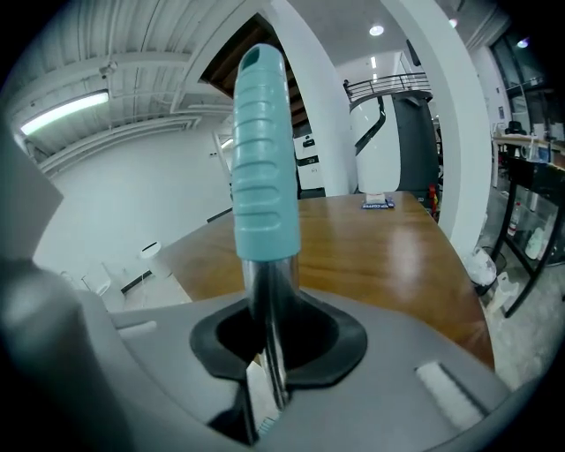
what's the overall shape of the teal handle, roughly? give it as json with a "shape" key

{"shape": "elongated rounded cylinder"}

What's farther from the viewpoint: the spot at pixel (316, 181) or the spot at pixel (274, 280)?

the spot at pixel (316, 181)

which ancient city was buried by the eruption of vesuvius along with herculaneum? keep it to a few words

pompeii

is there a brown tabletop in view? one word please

yes

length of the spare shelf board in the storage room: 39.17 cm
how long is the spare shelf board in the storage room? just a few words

39.17 cm

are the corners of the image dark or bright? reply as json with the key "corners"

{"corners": "dark"}

